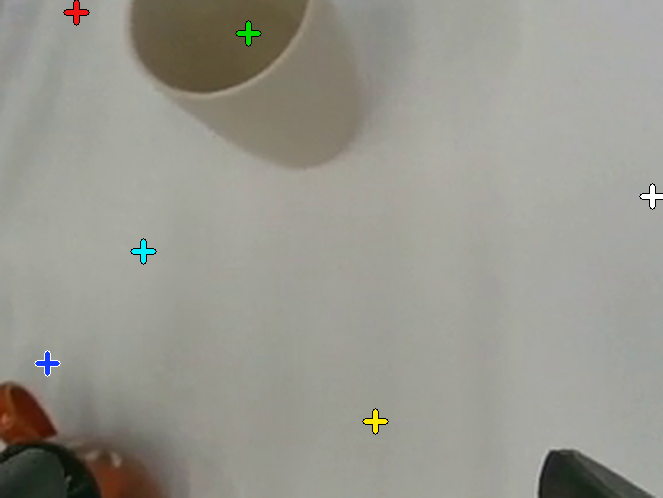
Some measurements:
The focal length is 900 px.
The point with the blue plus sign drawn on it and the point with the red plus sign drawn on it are 19.5 cm apart.
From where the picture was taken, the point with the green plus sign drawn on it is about 40.6 cm away.
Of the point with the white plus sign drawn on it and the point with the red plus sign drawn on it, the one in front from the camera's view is the point with the white plus sign drawn on it.
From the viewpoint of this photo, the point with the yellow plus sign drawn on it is 38.9 cm away.
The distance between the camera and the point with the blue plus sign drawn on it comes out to 44.7 cm.
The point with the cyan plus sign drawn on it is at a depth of 44.8 cm.
